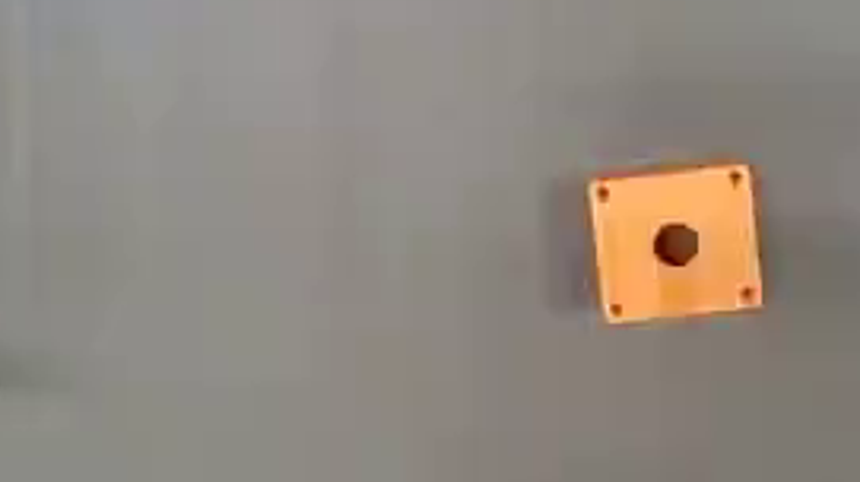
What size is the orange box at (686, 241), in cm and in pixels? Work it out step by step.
Real size ~ 7.9 cm
Edge pixels: (593, 251), (757, 234)
Apparent size = sqrt((757 - 593)**2 + (251 - 234)**2) = 165 px
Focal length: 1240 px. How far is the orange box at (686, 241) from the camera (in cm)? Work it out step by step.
Distance = focal length * real size / apparent size = 1240 * 7.9 / 165 = 59.4 cm
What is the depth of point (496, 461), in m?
0.648
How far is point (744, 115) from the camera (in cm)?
62.1
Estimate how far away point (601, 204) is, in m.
0.594
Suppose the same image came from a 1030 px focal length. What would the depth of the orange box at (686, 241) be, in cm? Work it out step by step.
Distance = focal length * real size / apparent size = 1030 * 7.9 / 165 = 49.3 cm
